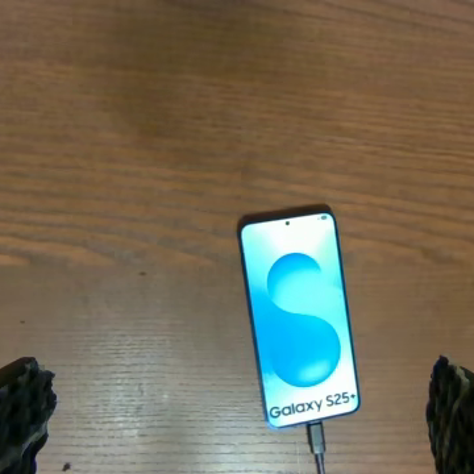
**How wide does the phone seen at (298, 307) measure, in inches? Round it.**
about 3 in

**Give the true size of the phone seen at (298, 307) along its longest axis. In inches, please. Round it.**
about 6 in

